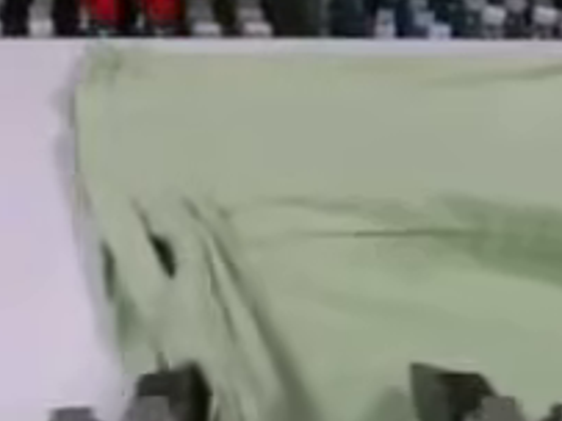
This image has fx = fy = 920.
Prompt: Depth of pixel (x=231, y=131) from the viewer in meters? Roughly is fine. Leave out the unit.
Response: 0.39

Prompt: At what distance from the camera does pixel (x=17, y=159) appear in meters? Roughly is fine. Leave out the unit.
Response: 0.36

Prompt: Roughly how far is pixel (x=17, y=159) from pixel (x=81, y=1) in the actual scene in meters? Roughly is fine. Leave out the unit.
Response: 0.93

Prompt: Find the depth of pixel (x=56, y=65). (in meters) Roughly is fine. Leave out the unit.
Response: 0.44

